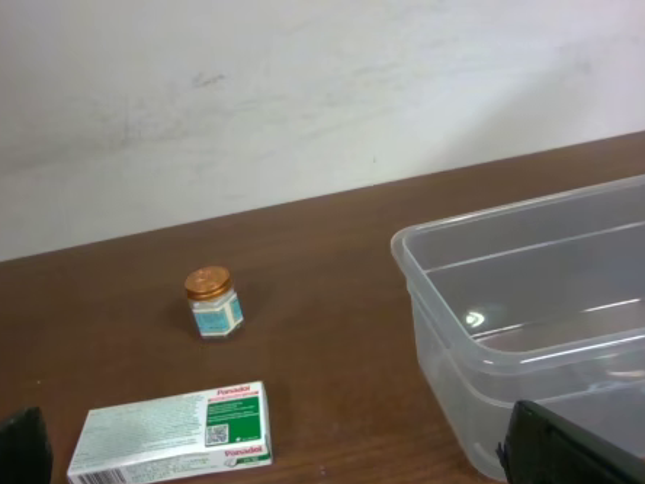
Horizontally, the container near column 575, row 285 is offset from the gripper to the right.
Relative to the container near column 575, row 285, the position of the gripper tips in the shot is lower.
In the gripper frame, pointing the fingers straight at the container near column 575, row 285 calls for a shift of 20.2 centimeters to the right and 8.3 centimeters down.
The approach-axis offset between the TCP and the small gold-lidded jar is 26.7 centimeters.
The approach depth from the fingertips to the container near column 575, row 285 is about 21.2 centimeters.
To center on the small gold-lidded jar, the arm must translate left.
